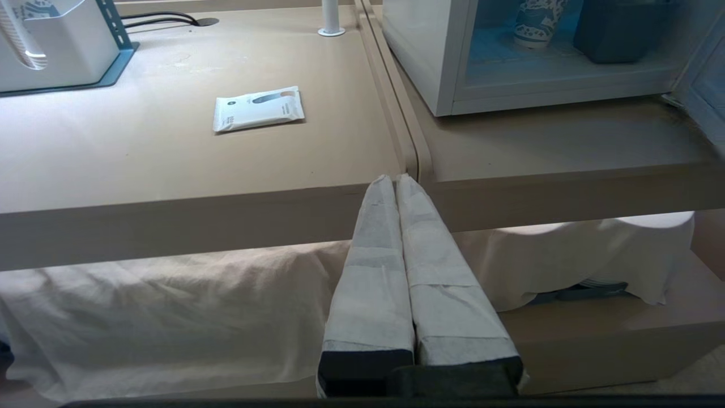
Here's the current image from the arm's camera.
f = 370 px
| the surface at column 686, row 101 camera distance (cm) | 49.3 |
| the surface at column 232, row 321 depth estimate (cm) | 74.6 |
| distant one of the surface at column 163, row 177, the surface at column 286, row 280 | surface at column 286, row 280 |
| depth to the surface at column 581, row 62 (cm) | 51.7 |
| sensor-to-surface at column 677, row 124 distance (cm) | 50.0 |
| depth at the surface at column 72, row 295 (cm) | 72.1 |
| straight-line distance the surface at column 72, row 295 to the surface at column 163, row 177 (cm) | 48.5 |
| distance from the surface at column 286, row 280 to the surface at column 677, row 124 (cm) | 66.9 |
